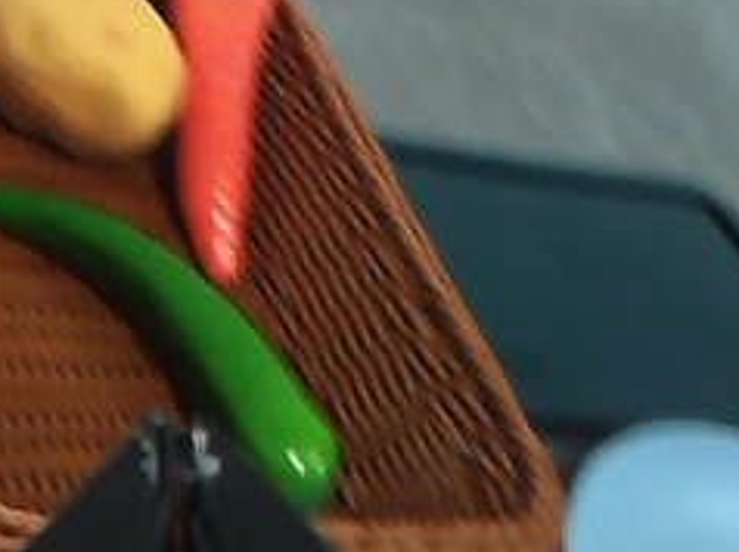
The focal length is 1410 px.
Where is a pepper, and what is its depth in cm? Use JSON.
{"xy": [156, 308], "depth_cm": 42.9}
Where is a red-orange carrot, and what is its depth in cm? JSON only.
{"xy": [218, 88], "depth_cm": 49.8}
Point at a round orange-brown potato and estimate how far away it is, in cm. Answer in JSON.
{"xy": [66, 44], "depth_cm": 46.6}
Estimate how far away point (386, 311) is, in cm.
45.0
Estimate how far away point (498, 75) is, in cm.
71.5
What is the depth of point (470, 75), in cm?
70.3
